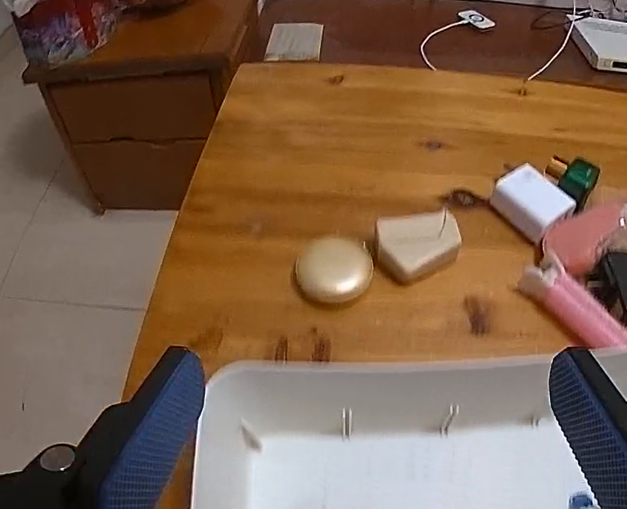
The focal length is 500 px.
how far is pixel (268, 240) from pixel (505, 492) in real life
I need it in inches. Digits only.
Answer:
9.7
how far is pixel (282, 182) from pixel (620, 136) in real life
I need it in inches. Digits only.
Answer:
14.0
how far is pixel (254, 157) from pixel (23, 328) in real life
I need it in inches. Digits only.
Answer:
39.0
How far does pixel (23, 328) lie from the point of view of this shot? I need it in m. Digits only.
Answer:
1.109
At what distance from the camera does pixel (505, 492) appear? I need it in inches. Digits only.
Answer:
10.3
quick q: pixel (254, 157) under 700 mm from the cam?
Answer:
Yes.
